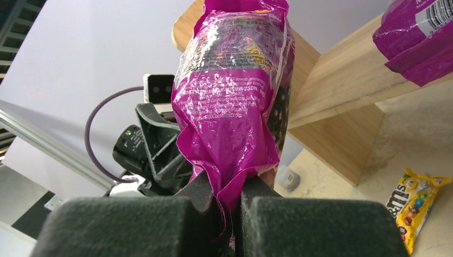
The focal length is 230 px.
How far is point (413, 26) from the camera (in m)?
0.17
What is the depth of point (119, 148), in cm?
34.6
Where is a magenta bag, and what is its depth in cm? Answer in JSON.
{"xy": [238, 57], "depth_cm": 10.6}
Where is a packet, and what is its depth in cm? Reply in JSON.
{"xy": [409, 203], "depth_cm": 34.1}
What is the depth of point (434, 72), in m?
0.19
